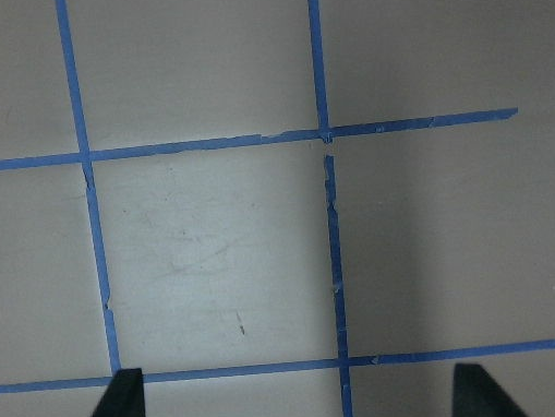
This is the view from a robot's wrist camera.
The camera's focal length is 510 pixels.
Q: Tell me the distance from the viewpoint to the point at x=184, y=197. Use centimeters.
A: 50
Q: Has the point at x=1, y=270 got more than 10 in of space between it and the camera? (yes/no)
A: Yes
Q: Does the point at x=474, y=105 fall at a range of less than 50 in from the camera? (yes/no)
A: Yes
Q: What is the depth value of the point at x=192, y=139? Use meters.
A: 0.49
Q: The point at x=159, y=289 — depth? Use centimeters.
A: 52
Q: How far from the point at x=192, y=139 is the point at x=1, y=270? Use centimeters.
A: 24
